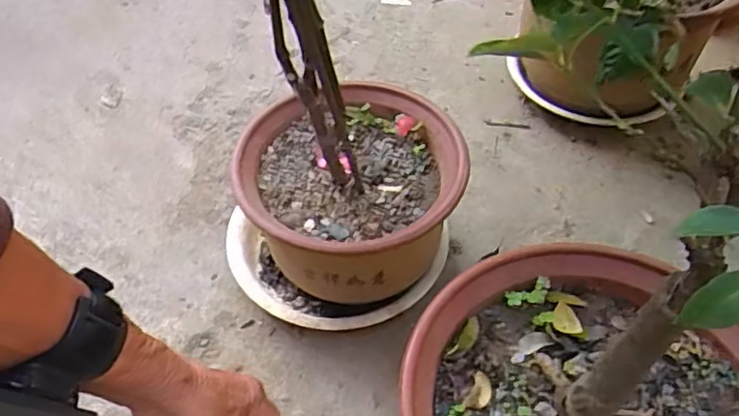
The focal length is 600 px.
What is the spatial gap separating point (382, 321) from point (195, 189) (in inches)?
13.99

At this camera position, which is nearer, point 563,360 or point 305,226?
point 563,360

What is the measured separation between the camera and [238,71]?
1033 millimetres

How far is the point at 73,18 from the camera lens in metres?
1.108

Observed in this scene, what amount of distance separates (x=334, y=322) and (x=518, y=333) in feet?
0.763

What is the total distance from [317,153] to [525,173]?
0.341m

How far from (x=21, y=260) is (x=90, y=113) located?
740 millimetres

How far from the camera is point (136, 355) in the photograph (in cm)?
35.2

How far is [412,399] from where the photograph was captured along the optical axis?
440mm

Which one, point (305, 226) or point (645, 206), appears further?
point (645, 206)

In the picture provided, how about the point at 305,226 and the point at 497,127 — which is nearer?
the point at 305,226

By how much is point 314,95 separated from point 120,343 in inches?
11.60

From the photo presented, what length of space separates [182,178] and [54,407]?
0.578 m

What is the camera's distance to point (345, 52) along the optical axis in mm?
1081

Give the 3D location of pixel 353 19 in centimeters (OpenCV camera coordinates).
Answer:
(-3.0, -35.4, 113.5)

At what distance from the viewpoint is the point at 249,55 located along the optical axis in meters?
1.046

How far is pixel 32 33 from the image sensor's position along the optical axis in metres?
1.110

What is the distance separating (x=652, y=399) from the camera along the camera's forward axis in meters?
0.459

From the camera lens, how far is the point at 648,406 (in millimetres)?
456

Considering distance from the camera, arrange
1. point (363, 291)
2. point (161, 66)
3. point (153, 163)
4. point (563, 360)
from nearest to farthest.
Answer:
1. point (563, 360)
2. point (363, 291)
3. point (153, 163)
4. point (161, 66)

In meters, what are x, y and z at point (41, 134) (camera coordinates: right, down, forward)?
(-0.510, -0.113, 0.938)

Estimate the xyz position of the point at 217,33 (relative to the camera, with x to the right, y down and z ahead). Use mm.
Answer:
(-281, -321, 1112)

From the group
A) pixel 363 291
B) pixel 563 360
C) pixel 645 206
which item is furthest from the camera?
pixel 645 206
